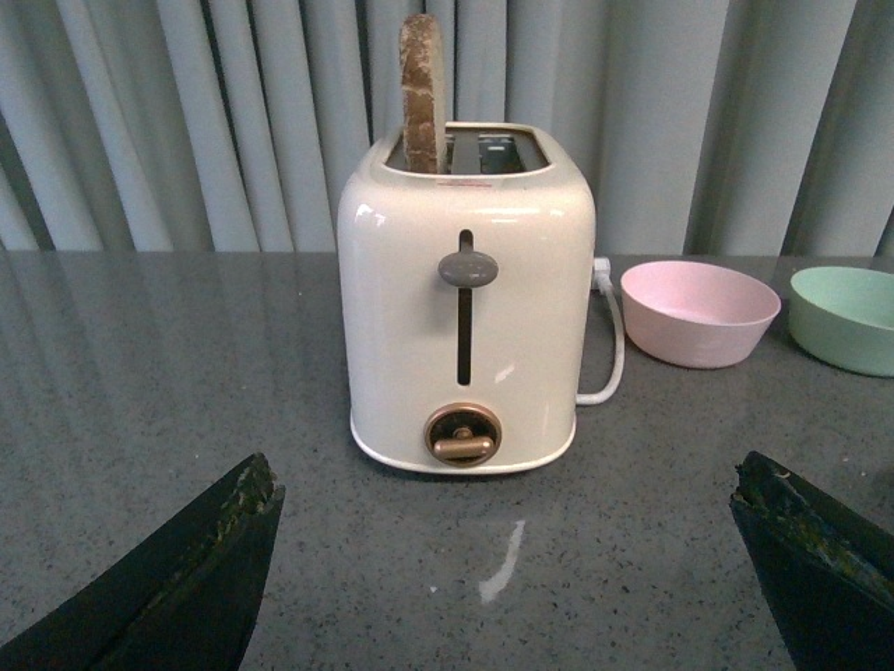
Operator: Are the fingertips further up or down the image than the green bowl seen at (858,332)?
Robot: down
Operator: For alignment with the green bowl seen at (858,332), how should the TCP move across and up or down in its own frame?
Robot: 283 mm right, 119 mm down
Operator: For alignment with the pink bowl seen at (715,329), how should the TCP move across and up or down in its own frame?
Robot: 179 mm right, 115 mm down
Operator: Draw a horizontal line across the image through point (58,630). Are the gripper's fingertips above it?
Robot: yes
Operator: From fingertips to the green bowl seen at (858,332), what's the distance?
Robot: 406 mm
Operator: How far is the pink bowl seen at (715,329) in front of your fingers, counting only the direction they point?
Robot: 261 mm
